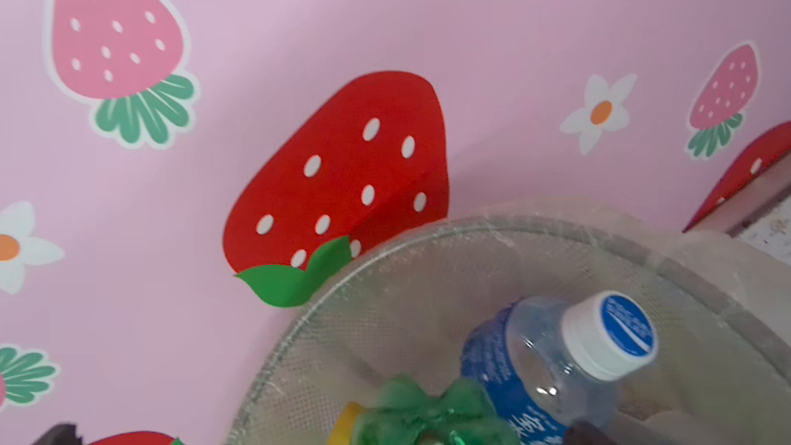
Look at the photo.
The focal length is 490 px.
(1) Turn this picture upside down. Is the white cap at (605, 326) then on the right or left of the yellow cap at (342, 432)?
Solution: left
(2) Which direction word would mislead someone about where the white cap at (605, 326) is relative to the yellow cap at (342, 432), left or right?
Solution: left
